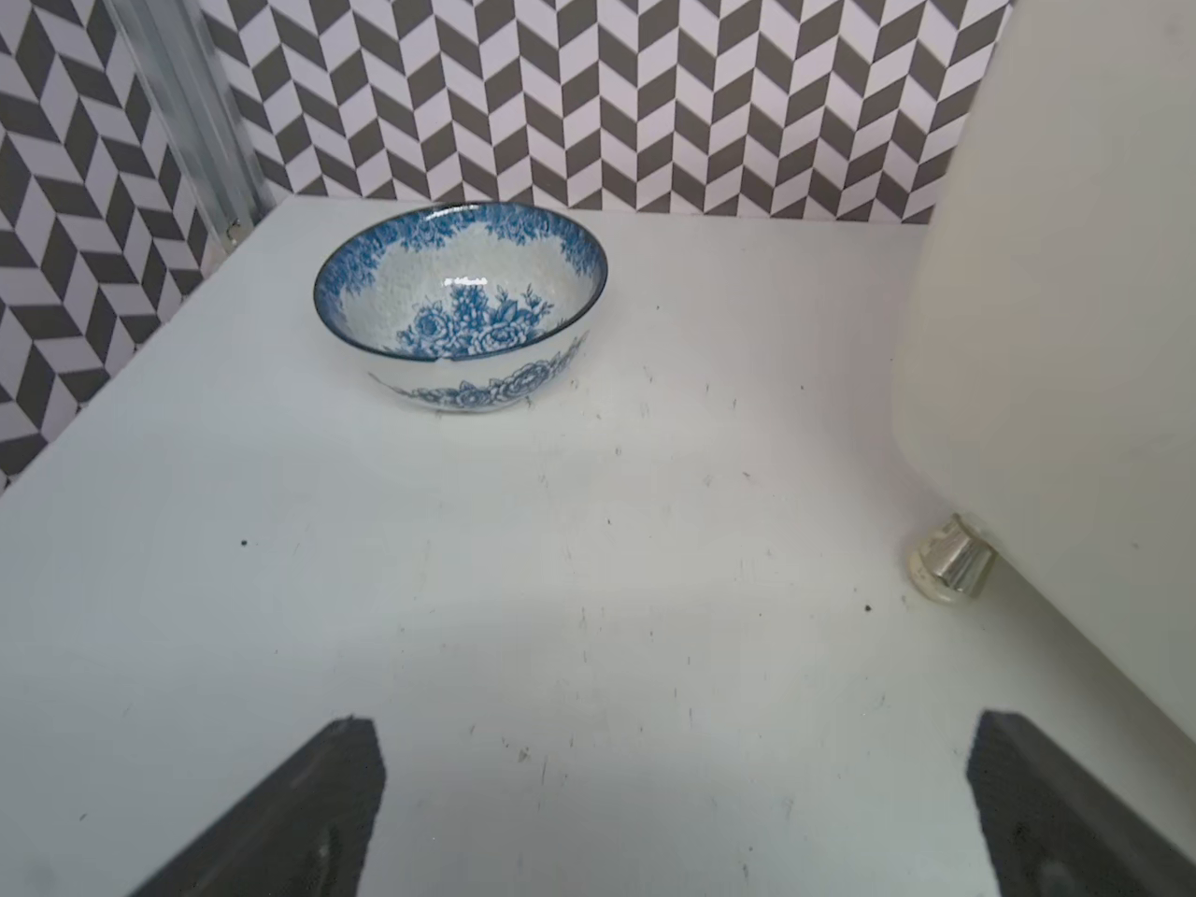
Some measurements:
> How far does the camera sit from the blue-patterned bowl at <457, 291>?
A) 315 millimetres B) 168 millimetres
A)
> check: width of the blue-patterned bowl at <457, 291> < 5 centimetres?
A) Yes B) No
B)
